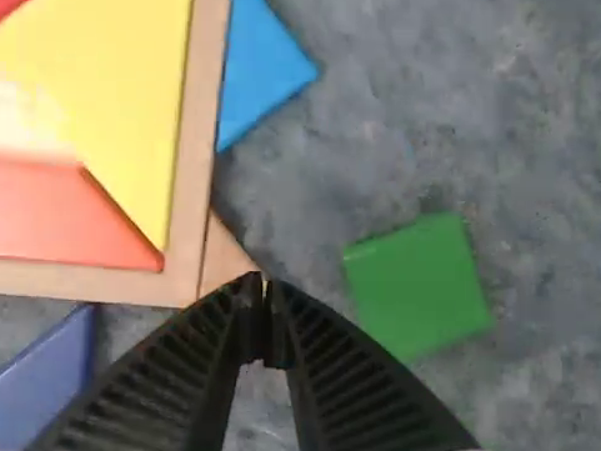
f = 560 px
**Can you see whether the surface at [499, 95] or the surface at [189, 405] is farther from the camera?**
surface at [499, 95]

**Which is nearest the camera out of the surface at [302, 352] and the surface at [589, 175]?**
surface at [302, 352]

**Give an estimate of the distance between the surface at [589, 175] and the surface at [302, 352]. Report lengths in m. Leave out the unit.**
0.11

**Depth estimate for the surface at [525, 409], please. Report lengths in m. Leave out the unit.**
0.17

